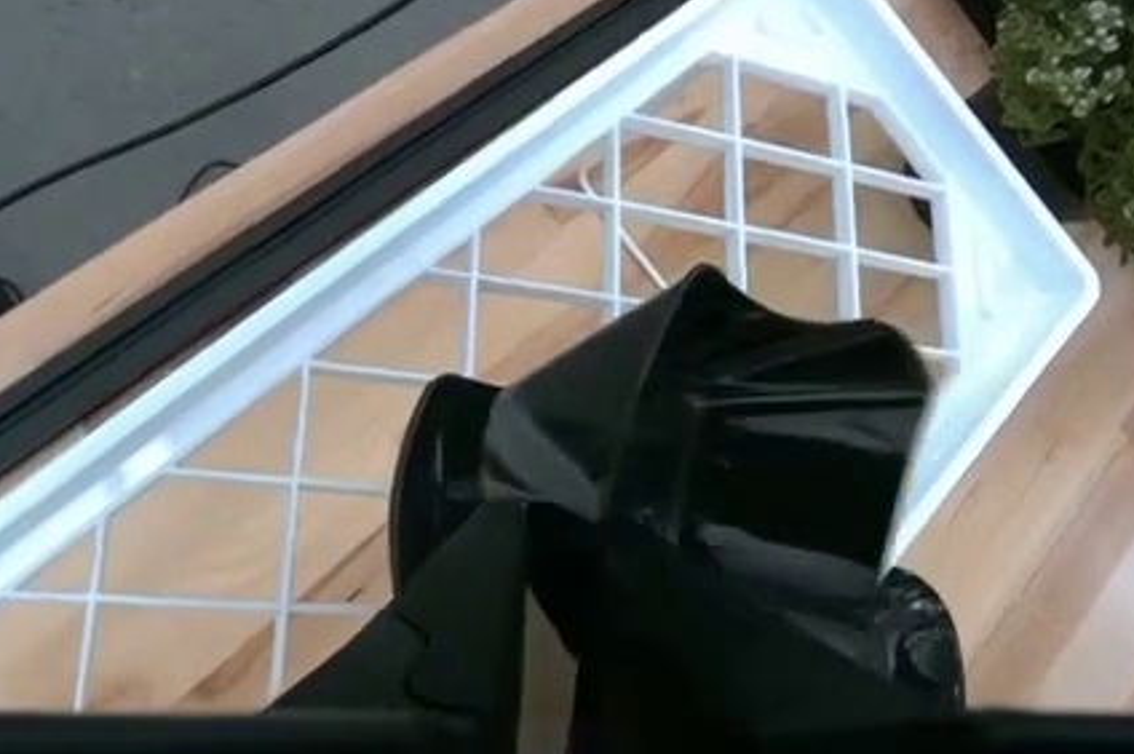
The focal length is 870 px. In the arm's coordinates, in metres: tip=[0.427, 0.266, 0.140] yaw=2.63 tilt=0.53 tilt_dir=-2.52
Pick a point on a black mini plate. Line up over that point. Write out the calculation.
Black mini plate: pixel (736, 439)
Where the gripper would land: (358, 518)
Error right in the picture ≈ 0.026 m
Error up in the picture ≈ 0.013 m
Picture right, in the arm's axes = (cos(yaw), sin(yaw)) = (cos(2.63), sin(2.63)) = (-0.872, 0.490)
Picture up, in the arm's axes = (-sin(yaw), cos(yaw)) = (-0.490, -0.872)
Move = error right × picture right + error up × picture up = 0.026 × (-0.872, 0.490) + 0.013 × (-0.490, -0.872) = (-0.029, 0.001) m
New position = tip + move = (0.427, 0.266) + (-0.029, 0.001) = (0.398, 0.267) m
Length of the move = √((-0.029)² + 0.001²) = 0.029 m
Lined up before moving (within 0.02 m)? 0.029 ≥ 0.02, so no
